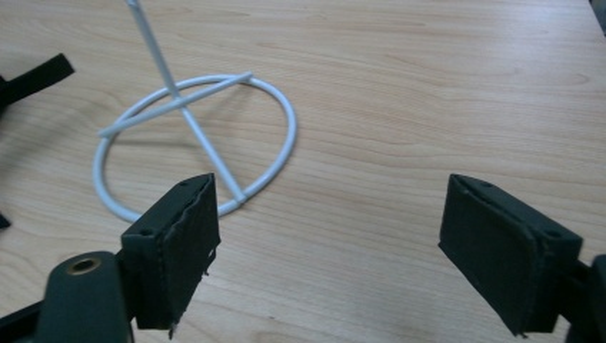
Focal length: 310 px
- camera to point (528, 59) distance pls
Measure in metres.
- It's roughly 0.228 m from the lens.
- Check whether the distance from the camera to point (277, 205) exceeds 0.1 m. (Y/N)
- Y
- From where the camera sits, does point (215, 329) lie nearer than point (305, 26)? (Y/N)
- Y
